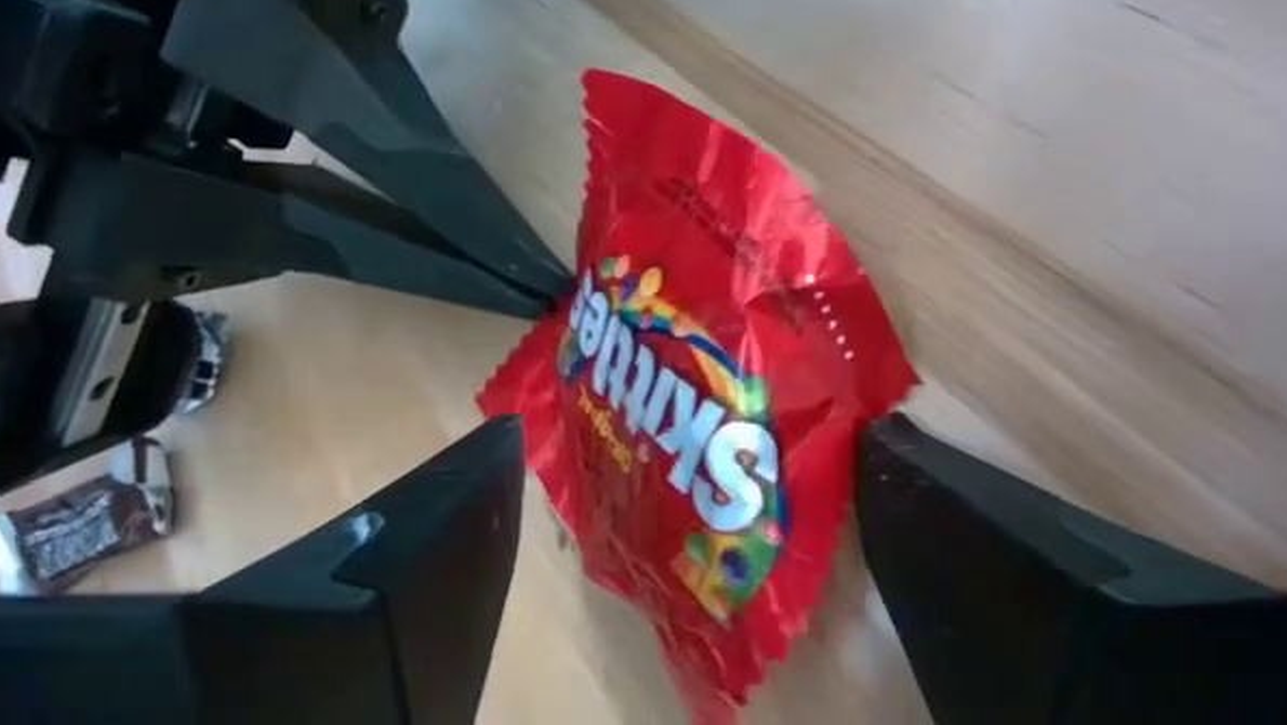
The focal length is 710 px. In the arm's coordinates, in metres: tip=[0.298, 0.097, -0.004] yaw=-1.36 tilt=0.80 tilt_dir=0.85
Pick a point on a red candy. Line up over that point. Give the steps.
Red candy: at (695, 388)
Spot straight below the gripper: (704, 451)
Error right in the picture: about 0.002 m
Error up in the picture: about 0.009 m
Picture right, in the arm's axes = (cos(yaw), sin(yaw)) = (cos(-1.36), sin(-1.36)) = (0.209, -0.978)
Picture up, in the arm's axes = (-sin(yaw), cos(yaw)) = (0.978, 0.209)
Move = error right * picture right + error up * picture up = 0.002 * (0.209, -0.978) + 0.009 * (0.978, 0.209) = (0.009, 0.000) m
Goal = tip + move = (0.298, 0.097) + (0.009, 0.000) = (0.307, 0.097) m
Distance to move = sqrt(0.009^2 + 0.000^2) = 0.009 m
Lined up to begin with (within 0.02 m)? 0.009 < 0.02, so yes
